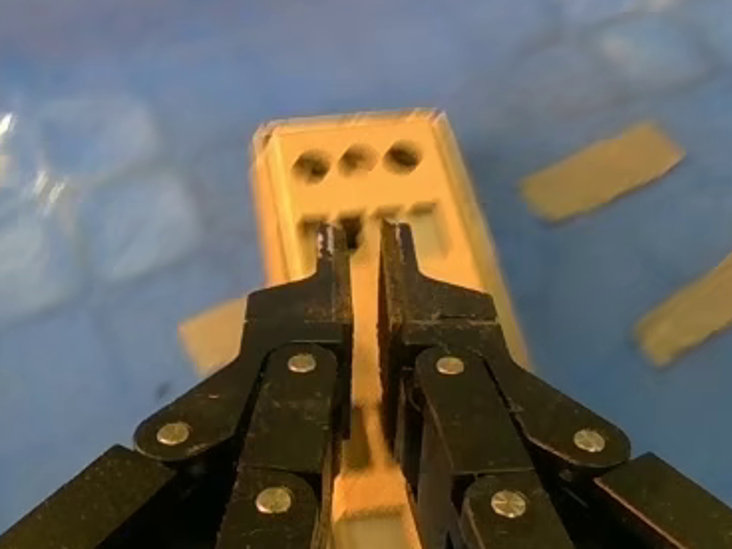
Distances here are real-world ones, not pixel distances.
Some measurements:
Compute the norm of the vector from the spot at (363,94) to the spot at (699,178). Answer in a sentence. That's roughly 0.09 meters.
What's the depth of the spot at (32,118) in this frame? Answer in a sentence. Its depth is about 0.23 meters.
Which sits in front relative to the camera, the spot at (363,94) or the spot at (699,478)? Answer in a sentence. The spot at (699,478) is closer.
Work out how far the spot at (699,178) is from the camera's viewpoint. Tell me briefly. Maybe 0.23 meters.
